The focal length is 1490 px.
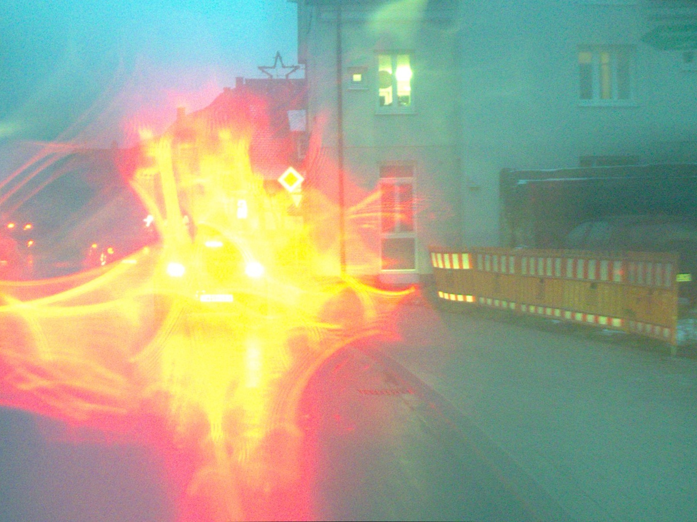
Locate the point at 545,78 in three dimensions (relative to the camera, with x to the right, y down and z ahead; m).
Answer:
(4.58, -4.21, 34.71)

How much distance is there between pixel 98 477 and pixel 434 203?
26.6m

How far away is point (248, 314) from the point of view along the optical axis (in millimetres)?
23035

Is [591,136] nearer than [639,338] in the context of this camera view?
No

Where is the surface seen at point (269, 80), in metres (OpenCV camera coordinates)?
(-2.36, -5.39, 44.76)

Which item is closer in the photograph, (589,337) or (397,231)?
(589,337)

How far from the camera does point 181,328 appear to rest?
22.9 meters

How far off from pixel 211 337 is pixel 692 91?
55.3 ft

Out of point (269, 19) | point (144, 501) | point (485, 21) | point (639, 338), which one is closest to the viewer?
point (144, 501)

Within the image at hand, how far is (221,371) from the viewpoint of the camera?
22944mm

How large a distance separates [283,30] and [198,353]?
23051mm

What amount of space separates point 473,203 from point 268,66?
1196cm

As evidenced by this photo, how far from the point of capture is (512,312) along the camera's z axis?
23585 mm

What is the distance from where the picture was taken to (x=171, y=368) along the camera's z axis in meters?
22.8

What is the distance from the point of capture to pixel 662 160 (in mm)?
35164

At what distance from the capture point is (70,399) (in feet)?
44.1

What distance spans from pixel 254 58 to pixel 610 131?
13539 millimetres

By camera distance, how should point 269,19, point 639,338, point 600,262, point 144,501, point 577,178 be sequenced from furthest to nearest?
point 269,19 → point 577,178 → point 600,262 → point 639,338 → point 144,501

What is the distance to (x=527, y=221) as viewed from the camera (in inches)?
1097

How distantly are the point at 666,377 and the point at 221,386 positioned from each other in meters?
10.2

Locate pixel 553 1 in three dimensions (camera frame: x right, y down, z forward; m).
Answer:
(4.76, -6.00, 34.71)

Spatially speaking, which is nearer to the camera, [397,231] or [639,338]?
[639,338]

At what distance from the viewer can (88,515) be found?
7793mm
